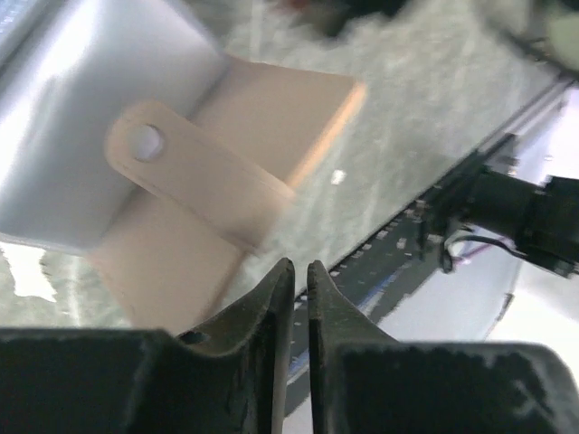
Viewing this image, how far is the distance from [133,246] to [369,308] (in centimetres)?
25.9

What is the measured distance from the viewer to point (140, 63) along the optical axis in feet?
0.456

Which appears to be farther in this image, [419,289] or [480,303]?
[480,303]

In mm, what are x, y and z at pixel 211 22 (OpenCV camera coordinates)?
(-33, -82, 166)

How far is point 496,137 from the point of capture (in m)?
0.434

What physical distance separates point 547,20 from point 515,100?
99 millimetres

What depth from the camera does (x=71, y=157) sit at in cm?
13.8

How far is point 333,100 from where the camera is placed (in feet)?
0.415

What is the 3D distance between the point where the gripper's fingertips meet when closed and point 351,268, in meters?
0.179

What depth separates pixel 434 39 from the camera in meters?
0.278

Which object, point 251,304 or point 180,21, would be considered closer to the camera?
point 251,304

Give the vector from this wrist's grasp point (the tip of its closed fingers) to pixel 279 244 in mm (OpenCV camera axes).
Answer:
(-11, -1, 101)

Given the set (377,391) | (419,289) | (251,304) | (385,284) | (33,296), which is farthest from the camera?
(419,289)

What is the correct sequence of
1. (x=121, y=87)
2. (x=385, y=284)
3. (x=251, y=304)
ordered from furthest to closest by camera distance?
(x=385, y=284) > (x=121, y=87) > (x=251, y=304)

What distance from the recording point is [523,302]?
958 mm

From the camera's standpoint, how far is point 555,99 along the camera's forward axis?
0.535 meters

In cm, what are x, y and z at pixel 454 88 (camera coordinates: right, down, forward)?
(14.2, -11.1, 32.6)

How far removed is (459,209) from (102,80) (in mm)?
359

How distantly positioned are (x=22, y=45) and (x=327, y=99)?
3.67 inches

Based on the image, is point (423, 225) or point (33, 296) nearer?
point (33, 296)

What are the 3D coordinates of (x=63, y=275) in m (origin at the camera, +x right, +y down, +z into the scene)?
(-0.093, 0.024, 0.166)

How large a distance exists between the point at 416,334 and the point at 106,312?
1.363ft

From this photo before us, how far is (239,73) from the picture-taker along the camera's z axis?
0.161 metres

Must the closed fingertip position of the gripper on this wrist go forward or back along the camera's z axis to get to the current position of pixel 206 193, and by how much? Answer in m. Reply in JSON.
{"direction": "back", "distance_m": 0.034}

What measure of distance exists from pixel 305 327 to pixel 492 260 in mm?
465

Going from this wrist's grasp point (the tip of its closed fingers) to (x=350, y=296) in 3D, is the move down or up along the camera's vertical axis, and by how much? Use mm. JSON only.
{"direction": "down", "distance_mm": 50}

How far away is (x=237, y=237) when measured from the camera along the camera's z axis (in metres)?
0.116
